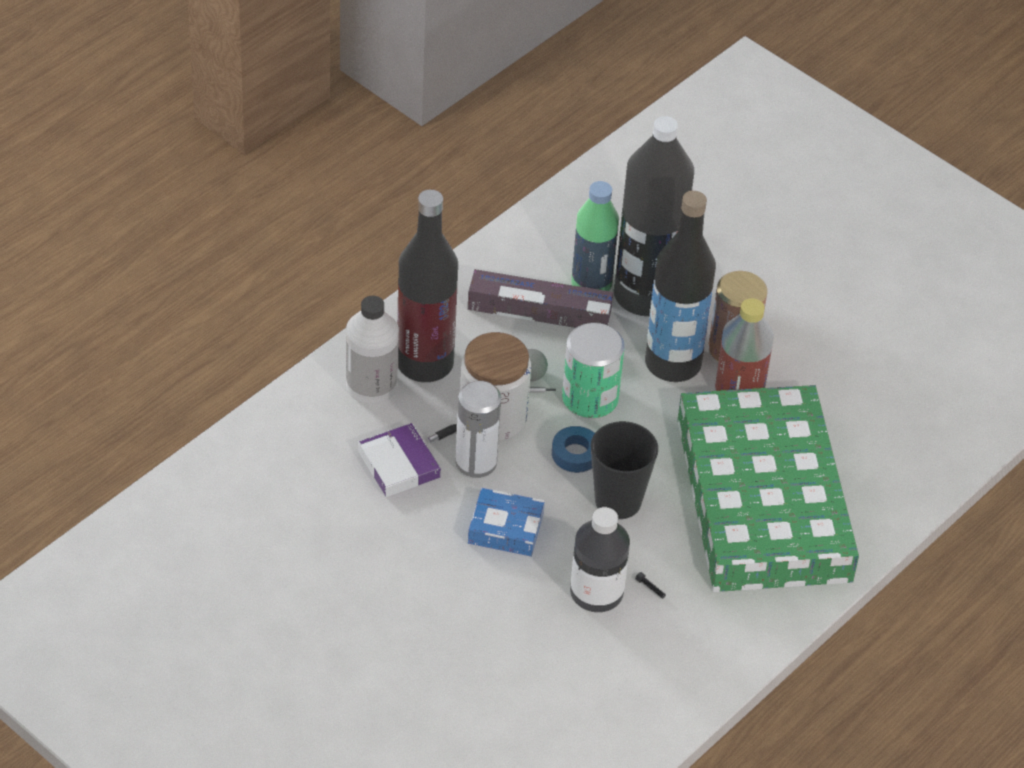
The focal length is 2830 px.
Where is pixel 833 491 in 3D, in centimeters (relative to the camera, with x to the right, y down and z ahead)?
(40.1, 13.4, 353.0)

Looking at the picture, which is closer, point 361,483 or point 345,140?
point 361,483

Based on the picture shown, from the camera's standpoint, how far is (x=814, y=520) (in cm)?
349.8

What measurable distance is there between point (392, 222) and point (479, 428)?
154.6 cm

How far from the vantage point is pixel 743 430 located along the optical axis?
359.0cm

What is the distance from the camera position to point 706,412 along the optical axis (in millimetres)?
3607

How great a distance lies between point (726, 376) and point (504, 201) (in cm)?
147.9

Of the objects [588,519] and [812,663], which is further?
[812,663]

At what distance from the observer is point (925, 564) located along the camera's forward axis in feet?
14.937

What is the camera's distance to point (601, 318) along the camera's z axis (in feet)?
12.285

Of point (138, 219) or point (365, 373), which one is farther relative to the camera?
point (138, 219)

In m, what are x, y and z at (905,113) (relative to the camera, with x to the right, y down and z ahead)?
(0.732, -0.503, 5.258)

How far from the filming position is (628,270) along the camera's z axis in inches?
147.20

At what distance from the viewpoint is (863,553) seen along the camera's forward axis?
3537 mm

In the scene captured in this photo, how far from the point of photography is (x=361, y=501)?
3.555 meters

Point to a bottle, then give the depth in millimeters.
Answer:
(427, 297), 3571 millimeters

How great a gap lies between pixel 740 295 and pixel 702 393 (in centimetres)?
13.9

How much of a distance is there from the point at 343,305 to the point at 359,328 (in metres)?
1.295
